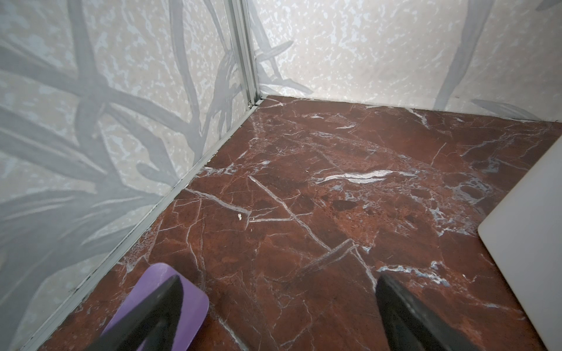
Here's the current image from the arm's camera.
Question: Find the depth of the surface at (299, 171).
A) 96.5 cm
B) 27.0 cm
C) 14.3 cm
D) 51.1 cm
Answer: B

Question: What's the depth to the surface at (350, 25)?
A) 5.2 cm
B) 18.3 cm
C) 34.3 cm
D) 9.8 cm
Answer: C

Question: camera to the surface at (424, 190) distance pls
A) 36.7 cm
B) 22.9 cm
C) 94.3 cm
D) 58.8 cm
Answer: B

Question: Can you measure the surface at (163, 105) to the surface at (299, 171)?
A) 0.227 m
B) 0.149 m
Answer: A

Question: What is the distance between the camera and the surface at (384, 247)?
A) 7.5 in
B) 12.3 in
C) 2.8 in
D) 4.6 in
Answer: A

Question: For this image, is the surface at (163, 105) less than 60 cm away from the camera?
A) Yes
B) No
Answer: A

